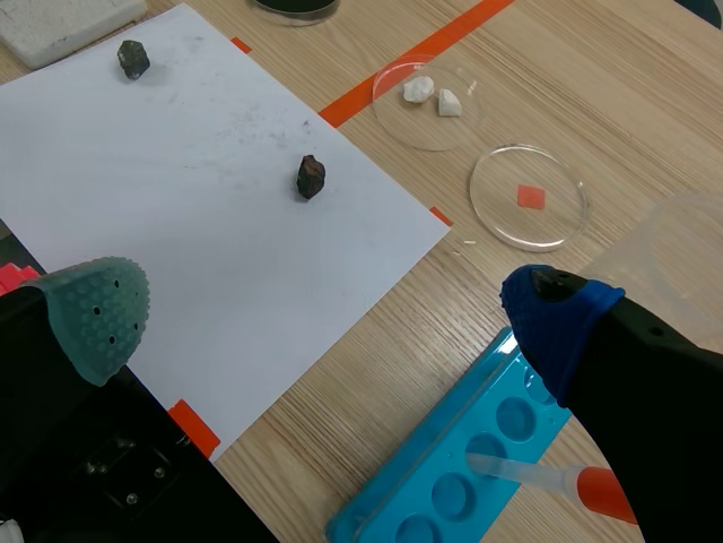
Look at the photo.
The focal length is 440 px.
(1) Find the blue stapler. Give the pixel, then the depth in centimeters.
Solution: I can't see the blue stapler here.
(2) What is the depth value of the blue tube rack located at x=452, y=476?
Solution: 22 centimetres
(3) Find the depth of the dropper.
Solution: 18 centimetres
